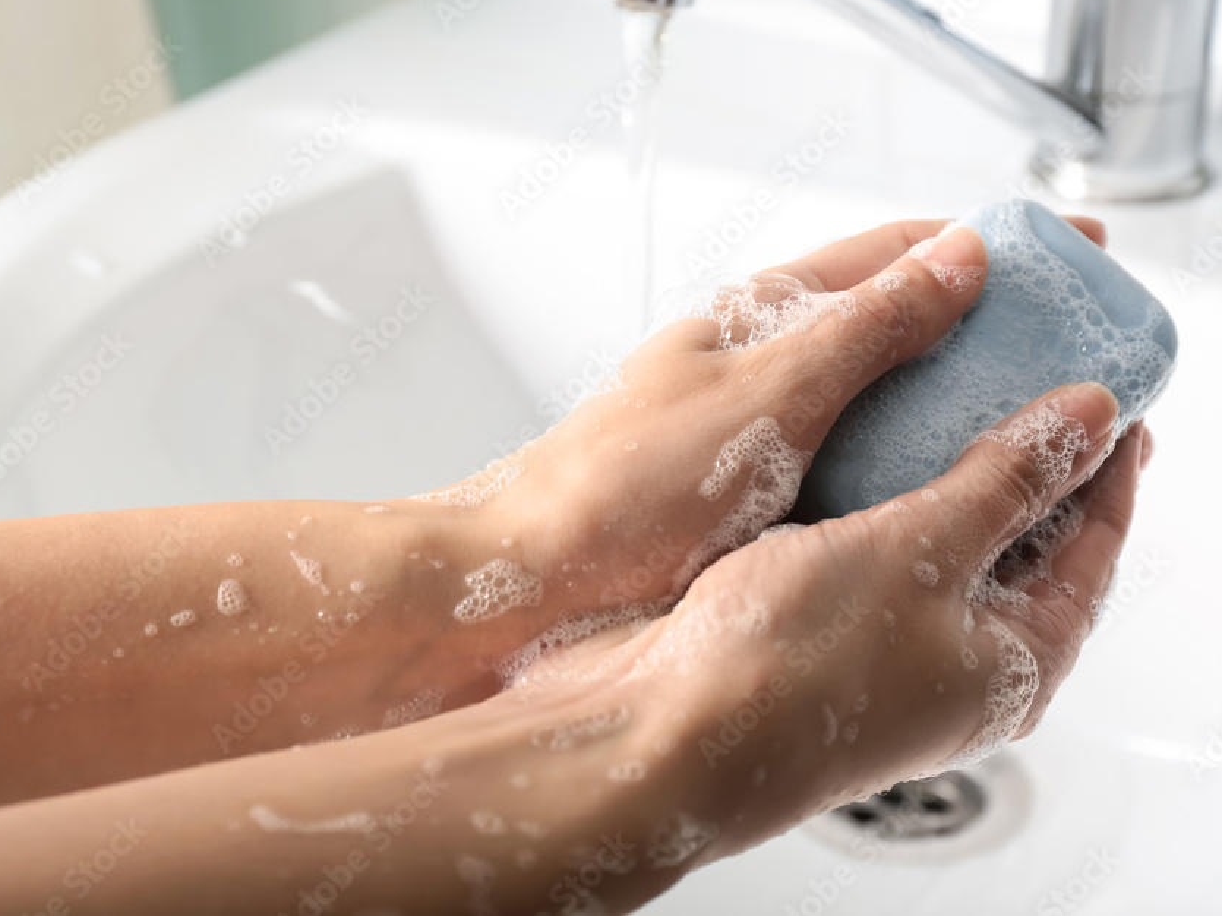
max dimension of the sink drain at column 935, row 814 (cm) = 6.0
